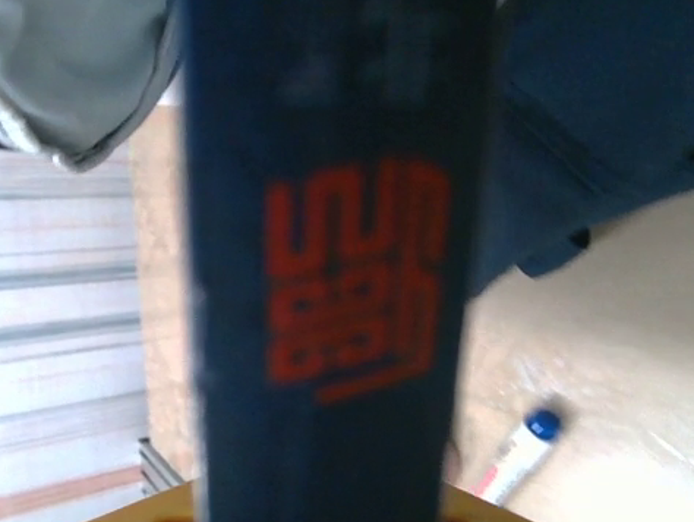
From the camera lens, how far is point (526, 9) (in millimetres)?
162

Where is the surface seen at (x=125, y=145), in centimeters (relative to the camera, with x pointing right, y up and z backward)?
(-30.3, 15.7, -77.0)

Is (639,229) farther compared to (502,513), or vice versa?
(639,229)

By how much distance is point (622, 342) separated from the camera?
21.2 centimetres

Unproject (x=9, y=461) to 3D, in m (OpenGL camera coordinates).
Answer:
(-0.441, -0.261, -0.715)

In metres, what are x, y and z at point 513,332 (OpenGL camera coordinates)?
(0.071, -0.030, -0.251)

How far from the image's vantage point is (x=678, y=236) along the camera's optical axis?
0.194 meters

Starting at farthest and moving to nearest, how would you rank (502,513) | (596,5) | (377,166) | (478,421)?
1. (478,421)
2. (596,5)
3. (502,513)
4. (377,166)

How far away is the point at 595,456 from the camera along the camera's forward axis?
0.735 ft

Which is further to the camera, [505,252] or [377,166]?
[505,252]

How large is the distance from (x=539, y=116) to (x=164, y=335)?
58.3cm

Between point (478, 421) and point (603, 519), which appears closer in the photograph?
point (603, 519)

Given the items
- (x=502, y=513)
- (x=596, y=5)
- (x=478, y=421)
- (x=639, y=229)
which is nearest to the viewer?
(x=502, y=513)

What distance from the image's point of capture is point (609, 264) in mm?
214

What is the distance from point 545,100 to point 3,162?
2.346 feet

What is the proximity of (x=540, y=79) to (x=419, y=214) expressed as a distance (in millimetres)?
140

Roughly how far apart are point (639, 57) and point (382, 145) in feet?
0.476

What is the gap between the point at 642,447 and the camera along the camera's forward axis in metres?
0.209

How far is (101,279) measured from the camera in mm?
766

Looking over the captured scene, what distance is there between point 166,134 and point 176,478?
15.95 inches

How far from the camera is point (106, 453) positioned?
788mm

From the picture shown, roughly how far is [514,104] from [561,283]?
0.084 m

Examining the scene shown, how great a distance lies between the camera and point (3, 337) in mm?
702
